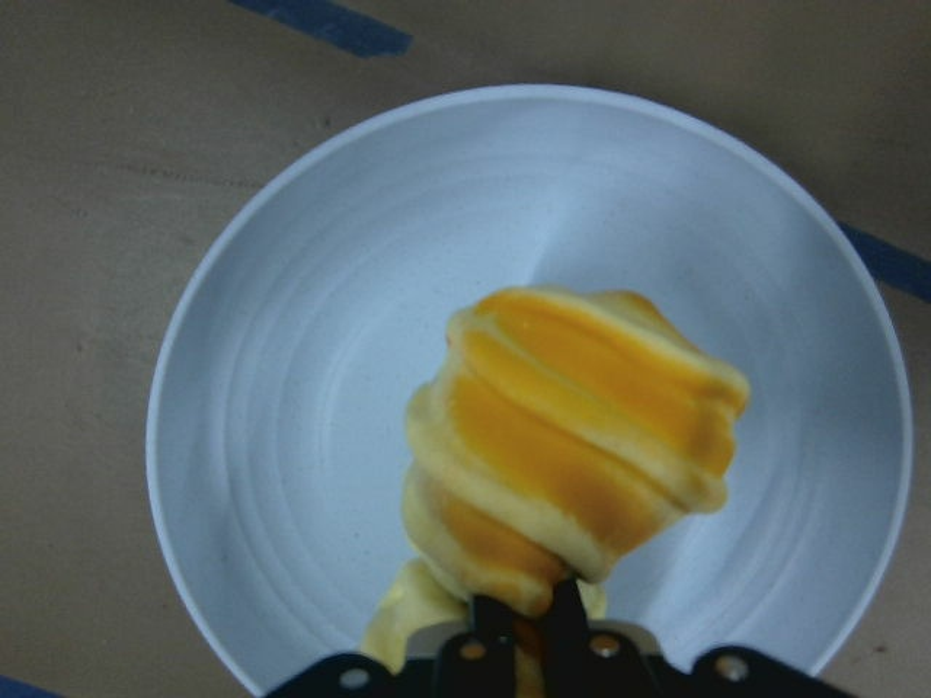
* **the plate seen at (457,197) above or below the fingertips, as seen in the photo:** Above
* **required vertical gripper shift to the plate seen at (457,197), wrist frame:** 3.8in up
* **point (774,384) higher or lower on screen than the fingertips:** Higher
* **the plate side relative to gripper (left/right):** Left
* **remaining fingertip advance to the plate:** 1.2in
